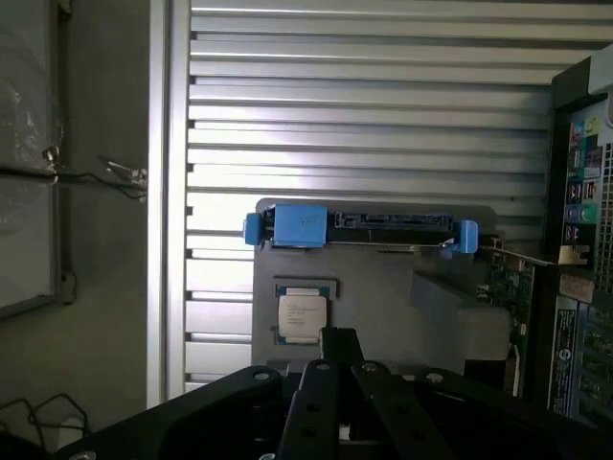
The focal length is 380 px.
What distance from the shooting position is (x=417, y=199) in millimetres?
345

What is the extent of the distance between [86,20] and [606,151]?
137.1cm

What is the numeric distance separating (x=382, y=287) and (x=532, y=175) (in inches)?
6.74

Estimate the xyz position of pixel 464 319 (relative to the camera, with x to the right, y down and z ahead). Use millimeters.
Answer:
(88, 47, 207)

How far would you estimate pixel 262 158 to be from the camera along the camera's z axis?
346mm

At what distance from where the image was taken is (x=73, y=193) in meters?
1.16

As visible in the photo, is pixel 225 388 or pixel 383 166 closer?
pixel 225 388

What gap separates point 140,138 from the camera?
1141 millimetres

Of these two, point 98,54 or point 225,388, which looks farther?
point 98,54

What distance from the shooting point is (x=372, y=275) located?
0.34 m

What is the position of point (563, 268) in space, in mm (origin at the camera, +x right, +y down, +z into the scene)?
(221, 29, 320)

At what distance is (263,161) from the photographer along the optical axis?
0.35 metres

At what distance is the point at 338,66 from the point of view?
340 millimetres

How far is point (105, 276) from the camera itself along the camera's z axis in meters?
1.18

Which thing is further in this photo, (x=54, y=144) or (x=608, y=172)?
(x=54, y=144)

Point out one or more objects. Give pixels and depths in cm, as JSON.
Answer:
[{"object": "hard drive", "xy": [359, 229], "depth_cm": 19.2}, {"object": "cpu", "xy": [299, 314], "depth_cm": 33.0}]

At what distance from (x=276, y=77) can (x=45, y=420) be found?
142.5cm

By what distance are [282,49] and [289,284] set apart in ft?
0.69
